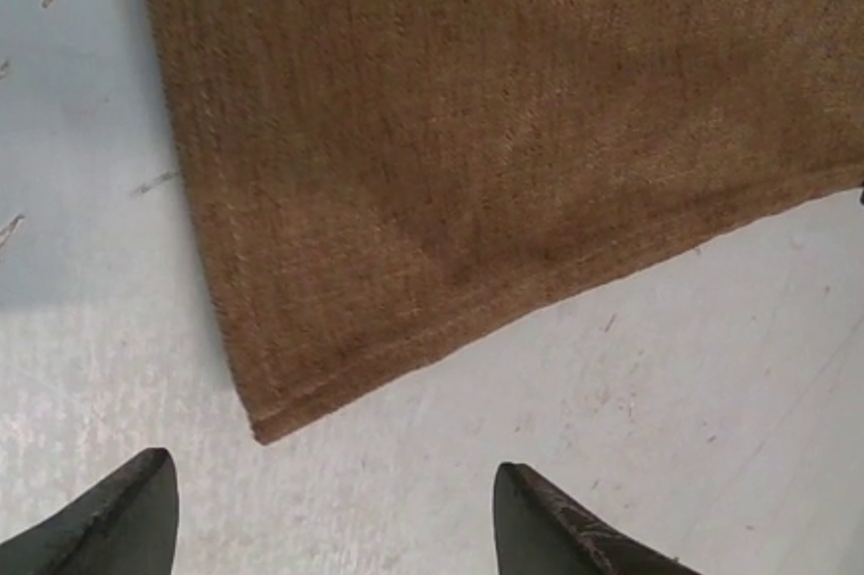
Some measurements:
How far apart are the jaw tips and the cloth @ <502, 92> in inches? Number only.
=> 3.9
